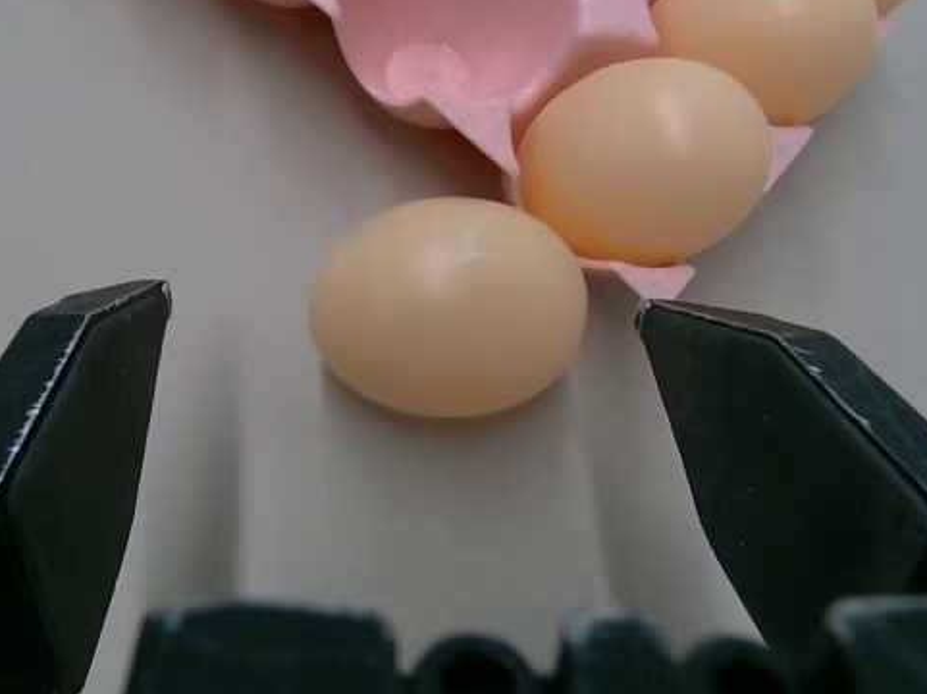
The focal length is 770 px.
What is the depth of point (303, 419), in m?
0.135
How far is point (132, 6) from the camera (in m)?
0.177
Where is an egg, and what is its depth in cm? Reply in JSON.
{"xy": [450, 301], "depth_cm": 11.9}
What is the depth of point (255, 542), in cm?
12.5
